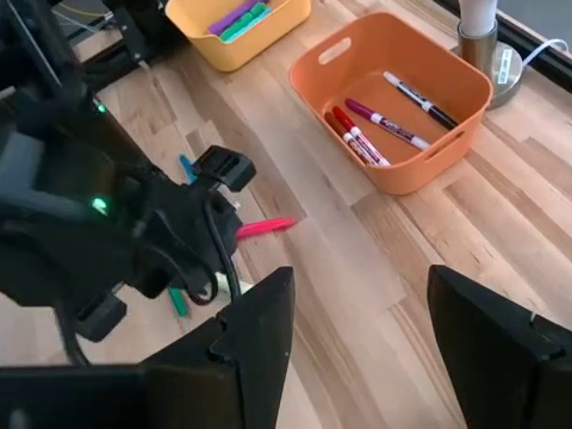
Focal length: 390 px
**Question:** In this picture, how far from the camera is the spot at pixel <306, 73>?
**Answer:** In this image, the depth of the spot at pixel <306, 73> is roughly 461 millimeters.

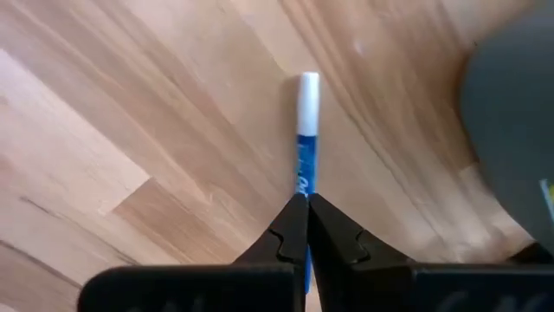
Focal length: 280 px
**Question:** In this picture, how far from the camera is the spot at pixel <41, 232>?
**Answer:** In this image, the depth of the spot at pixel <41, 232> is roughly 158 millimeters.

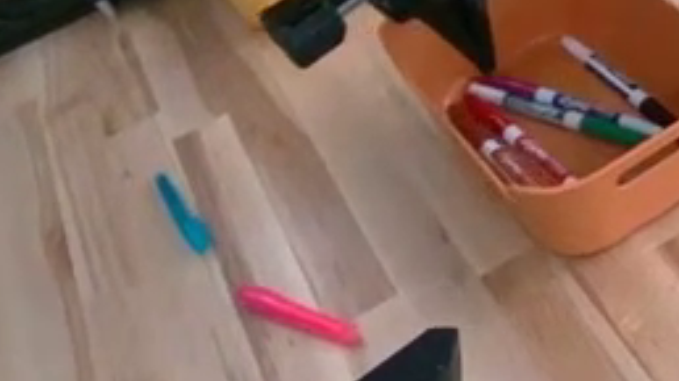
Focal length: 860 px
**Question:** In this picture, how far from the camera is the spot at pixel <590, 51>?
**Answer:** In this image, the depth of the spot at pixel <590, 51> is roughly 558 millimeters.

